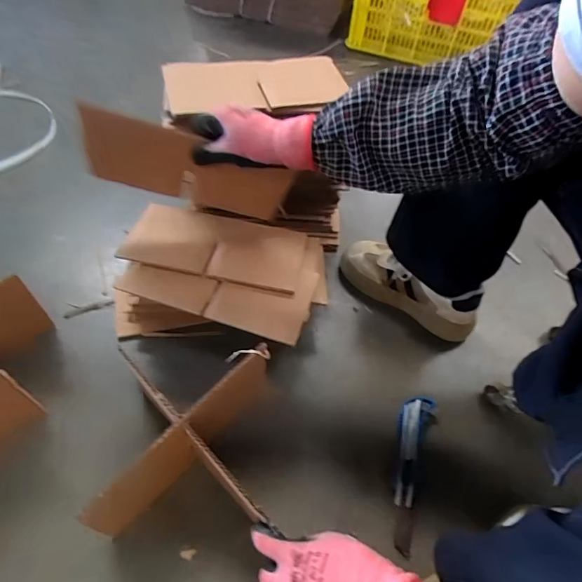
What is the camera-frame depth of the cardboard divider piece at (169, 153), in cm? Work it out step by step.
Edges: (82, 133), (287, 194)
Actual size across the line of sight ≈ 26.8 cm
Size in the image = √((287 - 82)² + (194 - 133)²) = 214 px
Focal length ≈ 400 px
Distance = focal length · actual size / size in the image = 400 · 26.8 / 214 = 50.1 cm
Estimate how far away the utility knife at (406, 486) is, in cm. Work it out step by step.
Edges: (426, 398), (396, 549)
Actual size across the line of sight ≈ 20.6 cm
Size in the image = √((426 - 396)² + (549 - 398)²) = 154 px
Distance = focal length · actual size / size in the image = 400 · 20.6 / 154 = 53.5 cm
